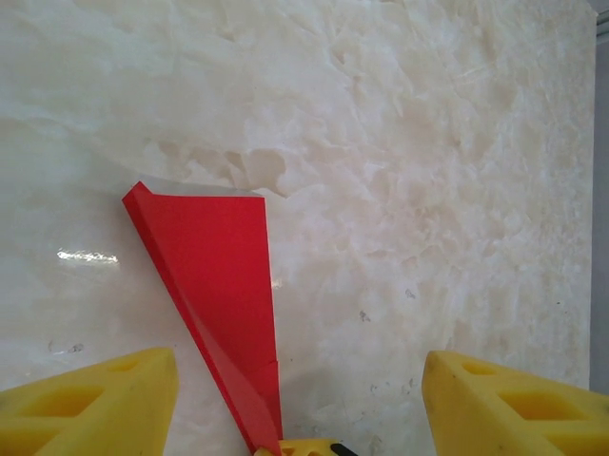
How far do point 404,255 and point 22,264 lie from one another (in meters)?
0.243

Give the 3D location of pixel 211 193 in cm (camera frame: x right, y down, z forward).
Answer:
(-4.6, -2.0, 20.0)

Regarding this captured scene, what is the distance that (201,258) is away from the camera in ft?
0.632

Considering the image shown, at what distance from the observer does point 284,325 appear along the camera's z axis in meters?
0.226

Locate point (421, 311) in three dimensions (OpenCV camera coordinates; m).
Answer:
(0.100, 0.065, 0.305)

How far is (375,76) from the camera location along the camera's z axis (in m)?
0.280

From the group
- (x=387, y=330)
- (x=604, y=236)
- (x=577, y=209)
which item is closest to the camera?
(x=387, y=330)

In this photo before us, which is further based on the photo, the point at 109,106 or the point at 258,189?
the point at 258,189

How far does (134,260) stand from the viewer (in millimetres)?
176

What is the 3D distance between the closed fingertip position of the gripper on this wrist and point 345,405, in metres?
0.183

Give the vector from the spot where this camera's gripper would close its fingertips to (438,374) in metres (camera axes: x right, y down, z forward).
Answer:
(0.031, -0.001, -0.009)

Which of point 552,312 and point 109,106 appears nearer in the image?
point 109,106

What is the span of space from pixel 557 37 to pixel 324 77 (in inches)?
17.71

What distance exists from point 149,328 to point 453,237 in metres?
0.266

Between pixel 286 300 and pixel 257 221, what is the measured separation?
0.052 m

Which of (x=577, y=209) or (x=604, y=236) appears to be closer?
(x=577, y=209)

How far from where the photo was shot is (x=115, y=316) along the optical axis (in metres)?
0.171

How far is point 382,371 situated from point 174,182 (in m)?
0.198

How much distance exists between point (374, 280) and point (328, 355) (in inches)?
2.52

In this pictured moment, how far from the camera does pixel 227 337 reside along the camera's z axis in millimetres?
201

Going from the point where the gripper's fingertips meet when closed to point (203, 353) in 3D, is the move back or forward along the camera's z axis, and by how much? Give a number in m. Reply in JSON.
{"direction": "forward", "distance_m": 0.100}

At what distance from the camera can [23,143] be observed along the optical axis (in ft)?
0.498

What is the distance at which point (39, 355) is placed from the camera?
0.153m

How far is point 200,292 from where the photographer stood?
0.629ft

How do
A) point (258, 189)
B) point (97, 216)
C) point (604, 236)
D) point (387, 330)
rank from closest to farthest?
point (97, 216)
point (258, 189)
point (387, 330)
point (604, 236)

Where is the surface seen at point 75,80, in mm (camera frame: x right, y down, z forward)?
(-98, -67, 164)

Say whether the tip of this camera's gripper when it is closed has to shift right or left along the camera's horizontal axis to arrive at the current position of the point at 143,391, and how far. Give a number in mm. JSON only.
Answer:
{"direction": "left", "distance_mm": 32}
